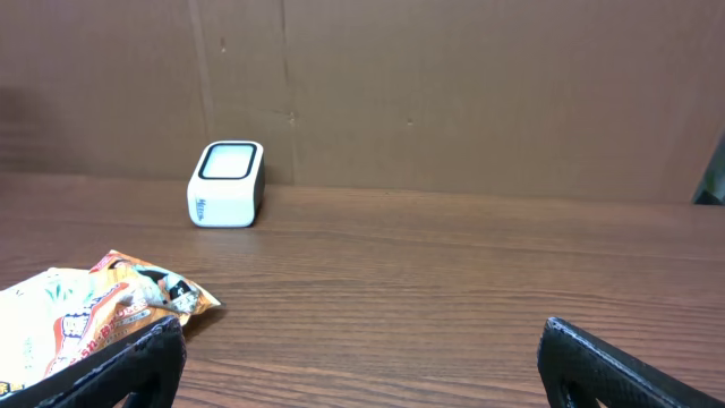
**Question:** How close are the fingertips to the snack packet at 74,309, distance-wise?
a) 179 millimetres b) 103 millimetres c) 311 millimetres
**Answer:** c) 311 millimetres

